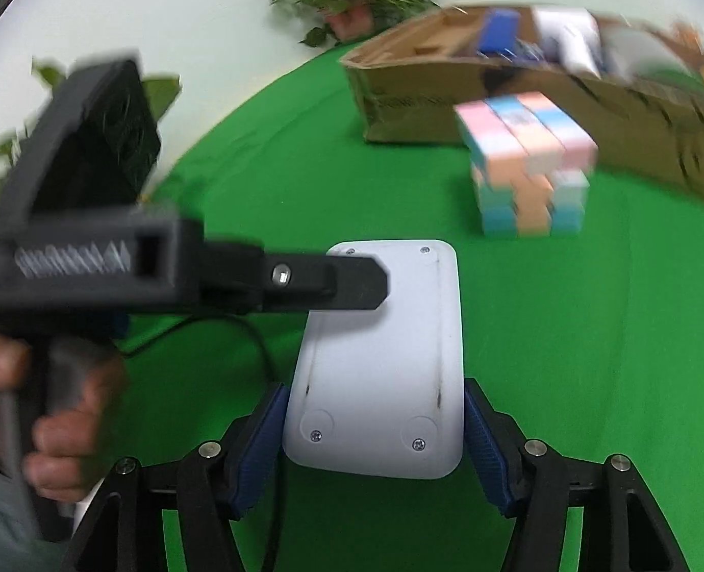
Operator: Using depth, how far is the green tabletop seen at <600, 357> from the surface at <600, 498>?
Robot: 6.1 centimetres.
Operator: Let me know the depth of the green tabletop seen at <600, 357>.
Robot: 9.0 centimetres.
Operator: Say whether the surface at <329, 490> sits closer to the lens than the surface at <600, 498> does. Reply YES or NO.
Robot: NO.
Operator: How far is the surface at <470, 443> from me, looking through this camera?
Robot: 8.6 centimetres.
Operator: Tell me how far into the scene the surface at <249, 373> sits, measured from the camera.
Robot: 15.0 centimetres.
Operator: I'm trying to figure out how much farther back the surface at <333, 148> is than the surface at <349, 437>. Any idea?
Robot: 16.7 centimetres.
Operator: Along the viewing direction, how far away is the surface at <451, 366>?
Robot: 10.1 centimetres.
